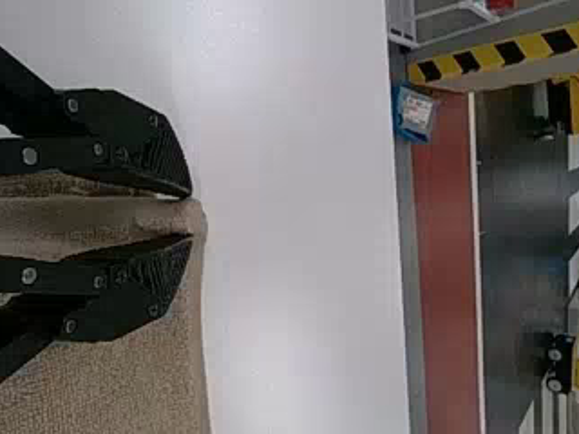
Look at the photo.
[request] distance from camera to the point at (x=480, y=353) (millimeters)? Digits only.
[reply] 2866
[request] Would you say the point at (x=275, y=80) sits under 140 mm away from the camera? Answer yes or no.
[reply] No
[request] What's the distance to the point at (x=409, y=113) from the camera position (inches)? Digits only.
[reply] 71.3
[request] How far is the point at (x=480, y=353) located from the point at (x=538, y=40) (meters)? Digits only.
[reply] 2.274
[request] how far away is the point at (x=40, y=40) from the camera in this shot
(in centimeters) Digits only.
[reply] 18.8
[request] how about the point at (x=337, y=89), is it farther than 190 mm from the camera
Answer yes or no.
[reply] Yes
